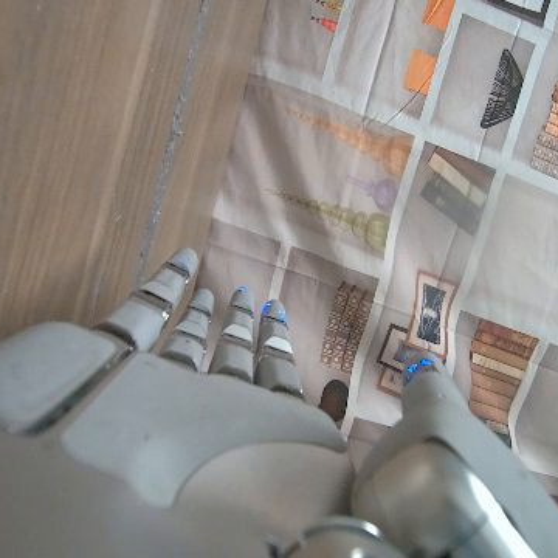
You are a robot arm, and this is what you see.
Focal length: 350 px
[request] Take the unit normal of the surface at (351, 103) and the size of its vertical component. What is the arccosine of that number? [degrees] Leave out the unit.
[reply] 89
